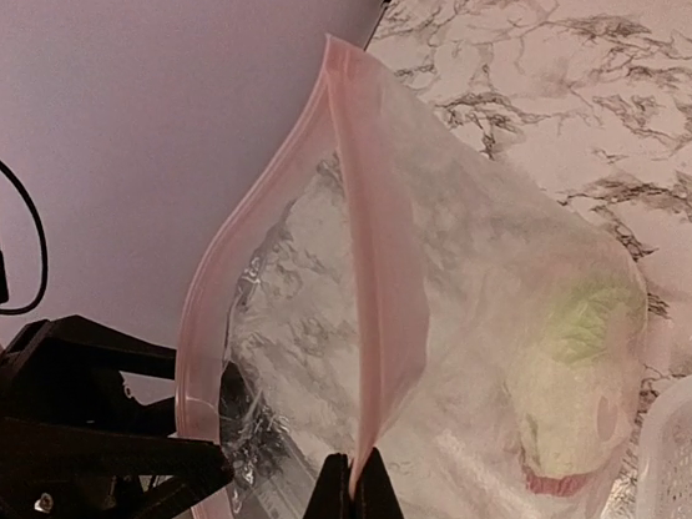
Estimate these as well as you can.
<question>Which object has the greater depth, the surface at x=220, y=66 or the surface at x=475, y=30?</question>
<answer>The surface at x=220, y=66 is deeper.</answer>
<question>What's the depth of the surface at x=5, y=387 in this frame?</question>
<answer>Its depth is about 4.4 inches.</answer>
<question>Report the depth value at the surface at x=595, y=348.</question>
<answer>The depth is 11.7 inches.</answer>
